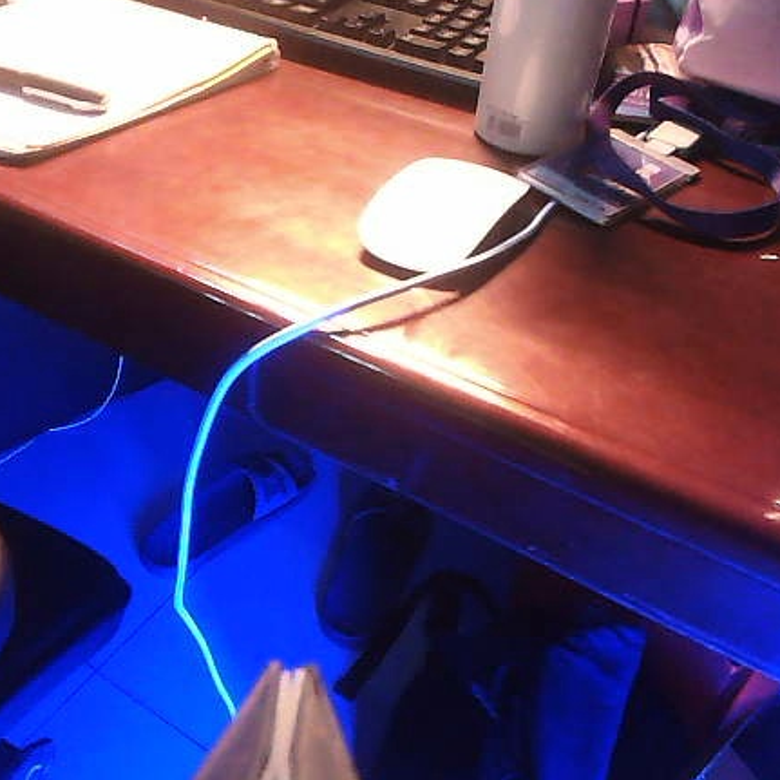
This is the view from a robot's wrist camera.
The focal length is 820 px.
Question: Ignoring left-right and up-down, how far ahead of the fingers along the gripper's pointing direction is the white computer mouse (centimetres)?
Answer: 31.2 centimeters

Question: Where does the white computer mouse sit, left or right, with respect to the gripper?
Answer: Right

